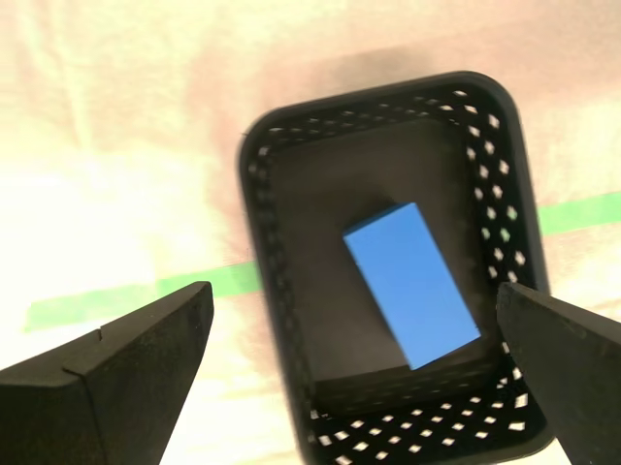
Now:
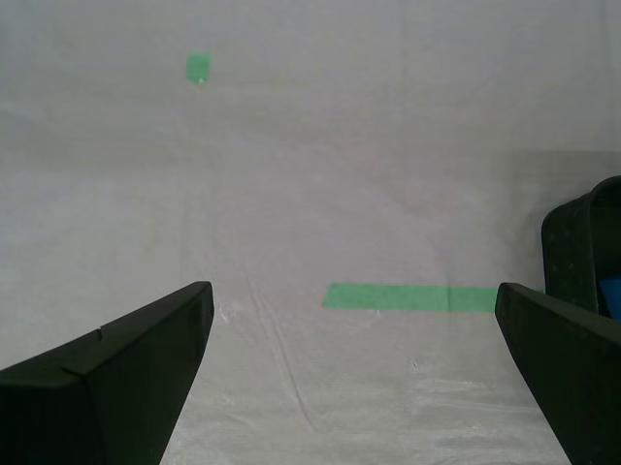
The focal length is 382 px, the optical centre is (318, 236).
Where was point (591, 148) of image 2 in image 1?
[315, 62]
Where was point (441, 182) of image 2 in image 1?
[130, 152]
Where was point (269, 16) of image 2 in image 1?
out of view
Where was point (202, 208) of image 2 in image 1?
out of view
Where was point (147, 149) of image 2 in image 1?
out of view
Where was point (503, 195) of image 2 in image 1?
[209, 151]
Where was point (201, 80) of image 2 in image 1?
out of view
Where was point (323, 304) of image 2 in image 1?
[26, 328]
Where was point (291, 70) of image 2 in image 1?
out of view
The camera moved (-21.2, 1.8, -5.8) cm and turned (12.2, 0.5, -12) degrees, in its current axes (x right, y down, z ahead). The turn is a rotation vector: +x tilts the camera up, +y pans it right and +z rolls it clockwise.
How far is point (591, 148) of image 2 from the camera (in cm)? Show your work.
In image 1: (315, 62)
Lens distortion: small
Corrected for the turn = (315, 62) rotated by (-12.2, -0.5, 12) degrees = (338, 155)
Disparity in x = 338 - 591 = -253 px
Pixels from centre = 338 - 318 = 20 px
Depth = (focal length * move right - pixels from centre * move ahead) / disparity = (382 * (-21.2) - 20 * (-5.8)) / (-253) = (-8098.4 - (-116)) / (-253) = -7982.4 / (-253) = 31.6 cm
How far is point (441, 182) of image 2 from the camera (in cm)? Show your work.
In image 1: (130, 152)
Lens distortion: small
Corrected for the turn = (130, 152) rotated by (-12.2, -0.5, 12) degrees = (145, 198)
Disparity in x = 145 - 441 = -296 px
Pixels from centre = 145 - 318 = -173 px
Depth = (focal length * move right - pixels from centre * move ahead) / disparity = (382 * (-21.2) - (-173) * (-5.8)) / (-296) = (-8098.4 - 1003.4) / (-296) = -9101.8 / (-296) = 30.7 cm
